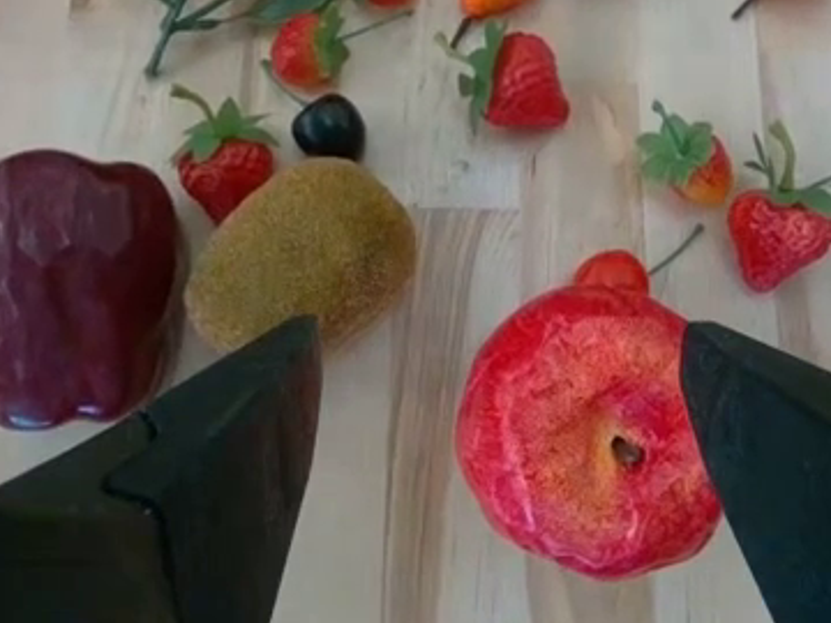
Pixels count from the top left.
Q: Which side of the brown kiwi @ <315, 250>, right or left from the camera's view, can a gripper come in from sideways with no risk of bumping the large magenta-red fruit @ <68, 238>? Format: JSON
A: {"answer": "right"}
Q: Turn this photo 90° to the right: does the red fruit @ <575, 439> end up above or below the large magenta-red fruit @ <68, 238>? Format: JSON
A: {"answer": "below"}
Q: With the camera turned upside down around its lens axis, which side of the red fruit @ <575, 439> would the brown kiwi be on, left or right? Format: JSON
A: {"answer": "right"}
